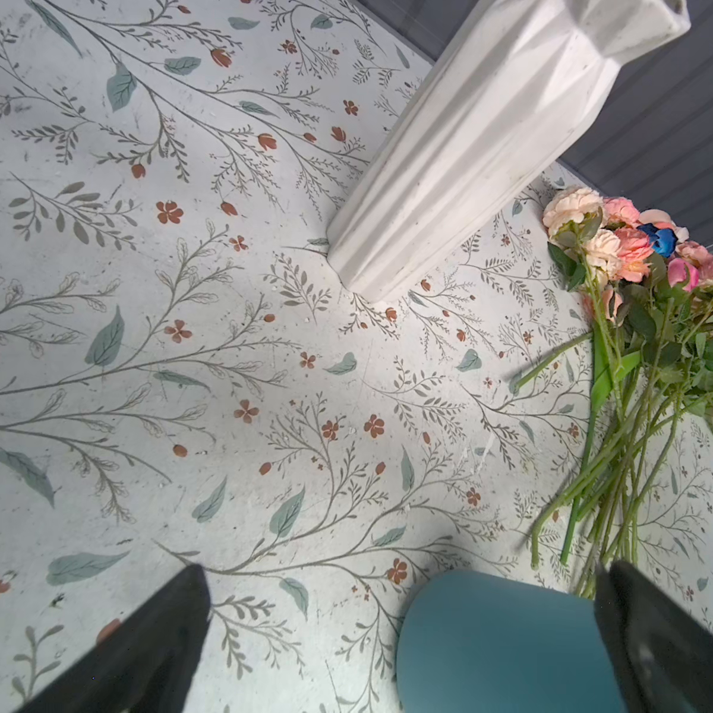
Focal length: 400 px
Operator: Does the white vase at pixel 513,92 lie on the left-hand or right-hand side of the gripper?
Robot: Right.
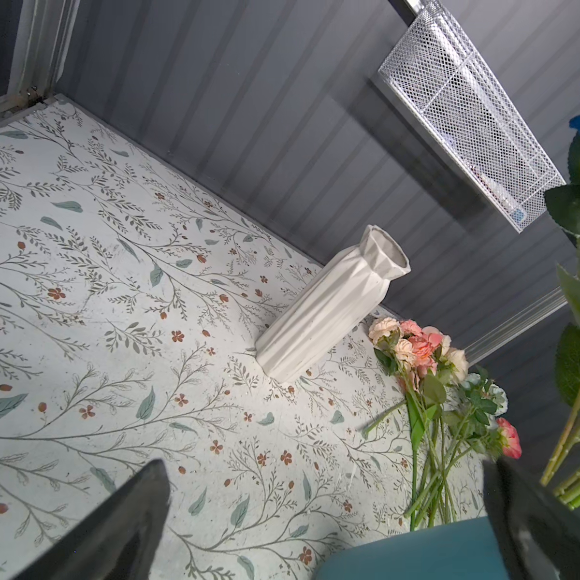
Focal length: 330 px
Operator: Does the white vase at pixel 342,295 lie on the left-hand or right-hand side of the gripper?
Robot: Right.
